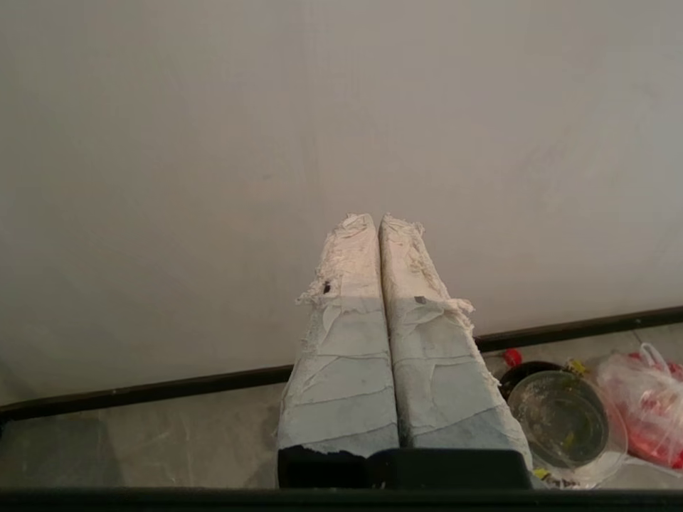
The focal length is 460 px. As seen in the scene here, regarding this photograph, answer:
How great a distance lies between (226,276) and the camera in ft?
2.131

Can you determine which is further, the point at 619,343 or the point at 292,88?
the point at 619,343

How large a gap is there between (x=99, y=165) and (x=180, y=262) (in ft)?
0.556

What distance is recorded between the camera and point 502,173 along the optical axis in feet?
1.899

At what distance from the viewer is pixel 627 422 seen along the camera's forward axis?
0.712 m

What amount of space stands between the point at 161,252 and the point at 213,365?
303 millimetres

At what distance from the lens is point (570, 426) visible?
27.95 inches

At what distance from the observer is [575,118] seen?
0.531 metres

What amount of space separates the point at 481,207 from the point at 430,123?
6.24 inches

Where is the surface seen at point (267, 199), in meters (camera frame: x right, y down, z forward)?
(-0.090, -0.068, 0.559)

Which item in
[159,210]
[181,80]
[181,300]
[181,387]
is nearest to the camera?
[181,80]

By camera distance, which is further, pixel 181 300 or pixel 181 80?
pixel 181 300

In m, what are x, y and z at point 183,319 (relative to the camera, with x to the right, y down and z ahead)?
(-0.246, 0.099, 0.709)

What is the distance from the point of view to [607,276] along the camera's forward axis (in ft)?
2.548

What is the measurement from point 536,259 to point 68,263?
670 millimetres

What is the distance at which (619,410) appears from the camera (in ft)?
2.374

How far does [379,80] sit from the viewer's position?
46.7 cm

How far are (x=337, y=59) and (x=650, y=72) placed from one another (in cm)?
34.2

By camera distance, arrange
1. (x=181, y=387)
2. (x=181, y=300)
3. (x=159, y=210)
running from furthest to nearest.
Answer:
(x=181, y=387) → (x=181, y=300) → (x=159, y=210)

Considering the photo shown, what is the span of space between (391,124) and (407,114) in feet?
0.066

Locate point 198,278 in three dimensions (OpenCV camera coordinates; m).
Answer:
(-0.201, 0.032, 0.644)

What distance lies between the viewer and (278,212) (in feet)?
1.892

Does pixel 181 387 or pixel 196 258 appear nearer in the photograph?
pixel 196 258
